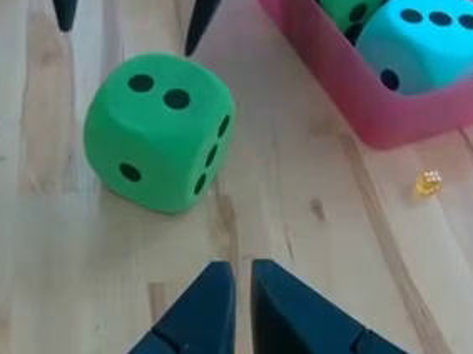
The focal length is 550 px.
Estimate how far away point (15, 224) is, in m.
0.38
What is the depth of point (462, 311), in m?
0.35
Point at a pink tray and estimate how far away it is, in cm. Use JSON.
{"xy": [393, 119], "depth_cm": 39.8}
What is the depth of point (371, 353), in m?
0.07
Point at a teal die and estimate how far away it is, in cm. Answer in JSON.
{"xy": [430, 42], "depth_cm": 38.1}
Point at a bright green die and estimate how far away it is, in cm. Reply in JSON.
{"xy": [159, 124], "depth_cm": 33.6}
